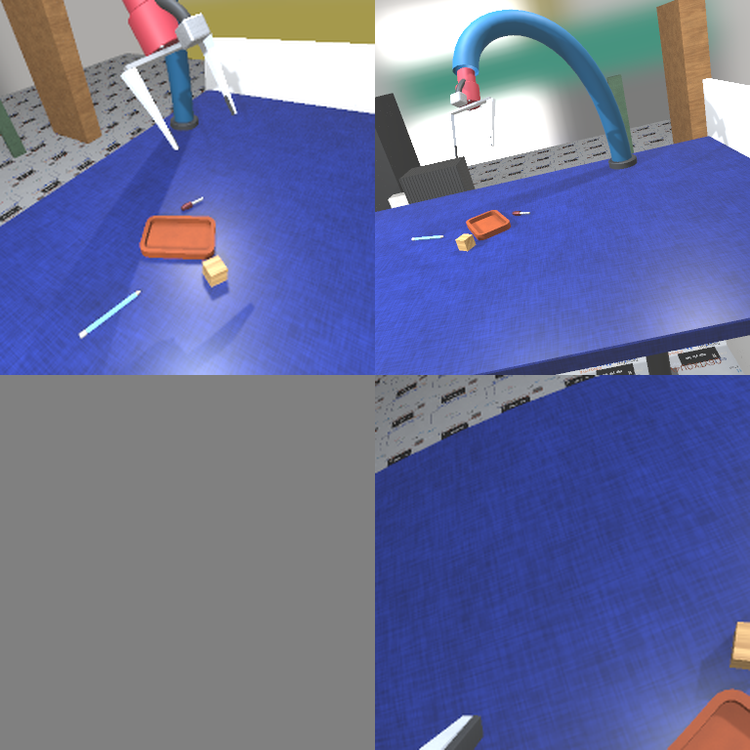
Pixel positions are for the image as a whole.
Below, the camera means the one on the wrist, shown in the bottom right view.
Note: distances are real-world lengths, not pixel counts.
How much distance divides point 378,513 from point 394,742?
286mm

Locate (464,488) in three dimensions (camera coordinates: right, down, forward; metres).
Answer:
(-0.117, -0.085, 0.467)

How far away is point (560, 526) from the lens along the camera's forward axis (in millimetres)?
400

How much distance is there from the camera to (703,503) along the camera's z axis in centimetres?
36.5

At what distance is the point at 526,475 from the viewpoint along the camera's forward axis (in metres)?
0.447

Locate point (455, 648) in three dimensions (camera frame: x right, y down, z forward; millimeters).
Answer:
(-103, 80, 373)

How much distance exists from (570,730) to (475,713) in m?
0.087

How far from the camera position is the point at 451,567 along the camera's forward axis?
1.370ft

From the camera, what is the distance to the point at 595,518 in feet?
1.288

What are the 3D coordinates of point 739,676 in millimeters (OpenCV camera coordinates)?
(134, 91, 285)

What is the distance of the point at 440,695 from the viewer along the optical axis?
354mm

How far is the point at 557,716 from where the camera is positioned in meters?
0.316

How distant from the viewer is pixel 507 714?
329 mm

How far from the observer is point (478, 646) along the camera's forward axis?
366 mm
